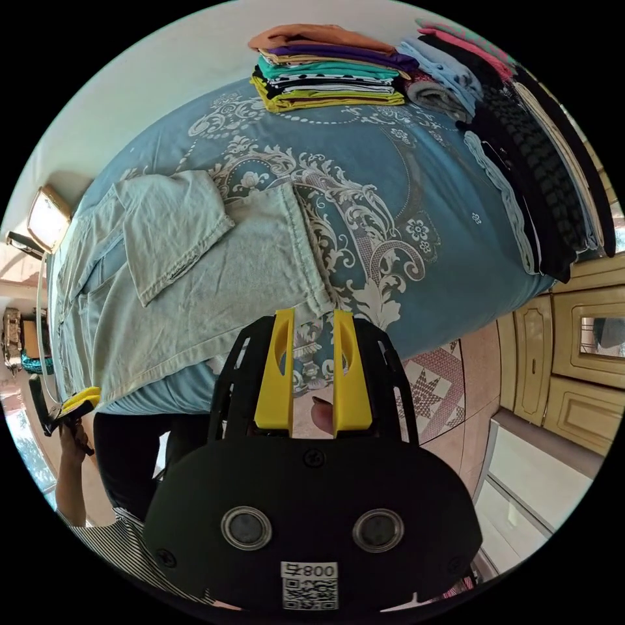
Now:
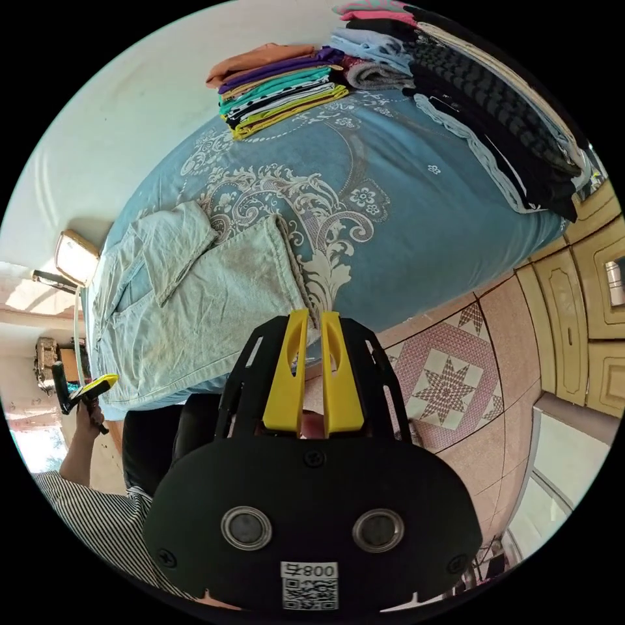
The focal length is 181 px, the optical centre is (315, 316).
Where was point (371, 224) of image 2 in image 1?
[423, 263]
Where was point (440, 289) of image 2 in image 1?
[460, 333]
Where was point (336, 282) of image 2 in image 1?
[386, 319]
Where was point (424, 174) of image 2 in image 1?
[469, 221]
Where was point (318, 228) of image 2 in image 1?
[371, 253]
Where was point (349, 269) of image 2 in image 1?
[399, 307]
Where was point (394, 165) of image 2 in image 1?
[446, 202]
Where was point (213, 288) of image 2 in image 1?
[229, 296]
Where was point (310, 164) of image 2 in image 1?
[365, 171]
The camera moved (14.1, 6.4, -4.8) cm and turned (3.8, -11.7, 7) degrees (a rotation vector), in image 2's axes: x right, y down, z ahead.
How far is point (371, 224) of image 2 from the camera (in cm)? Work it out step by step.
In image 1: (423, 263)
Lens distortion: too large to triangulate
Estimated depth ~ 30.6 cm
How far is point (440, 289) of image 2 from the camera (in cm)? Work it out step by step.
In image 1: (460, 333)
Lens distortion: too large to triangulate
Estimated depth ~ 29.6 cm
